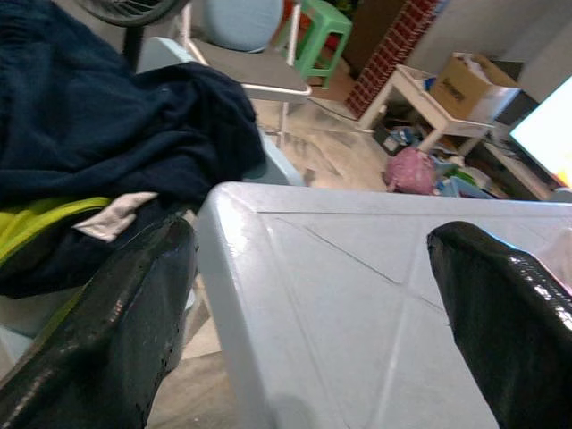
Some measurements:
(1) Camera distance of point (5, 123)?
Solution: About 13.0 inches
(2) Is point (239, 206) farther from the camera than point (343, 408)?
Solution: Yes
(3) What depth would a depth sensor at the camera report for point (190, 390)?
Solution: About 34.0 inches
